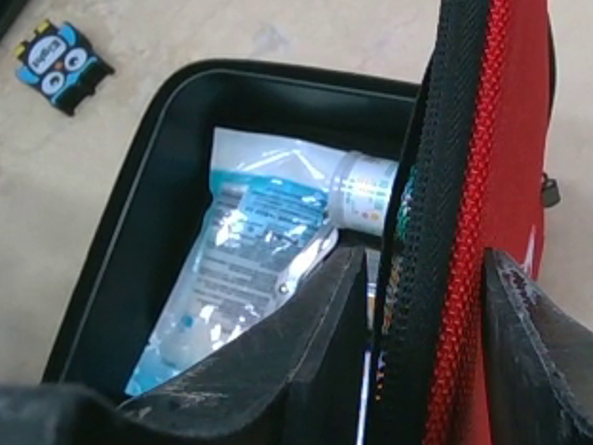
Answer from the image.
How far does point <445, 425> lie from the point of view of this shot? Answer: 11.9 centimeters
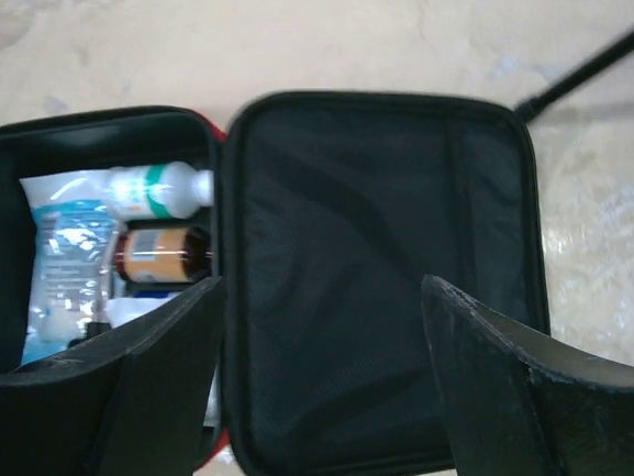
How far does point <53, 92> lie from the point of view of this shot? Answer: 43.6 centimeters
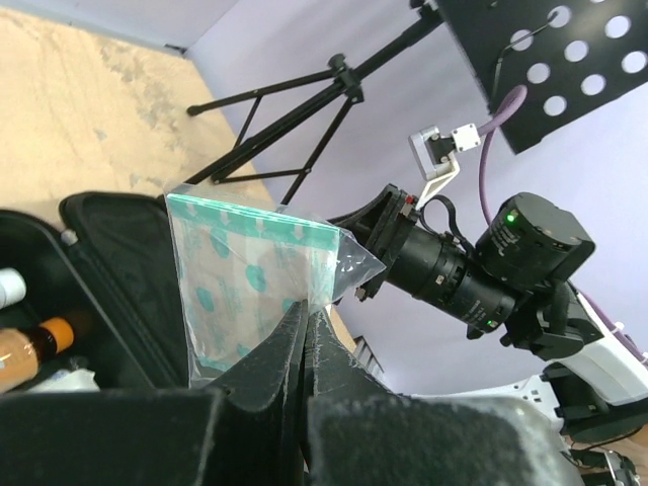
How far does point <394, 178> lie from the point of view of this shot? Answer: 77.1 centimeters
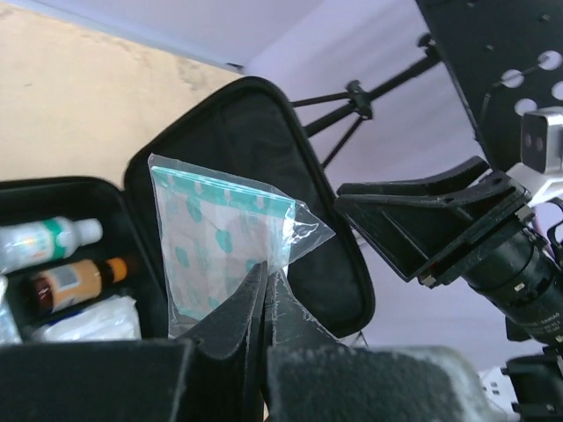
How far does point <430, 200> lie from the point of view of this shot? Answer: 24.6 centimeters
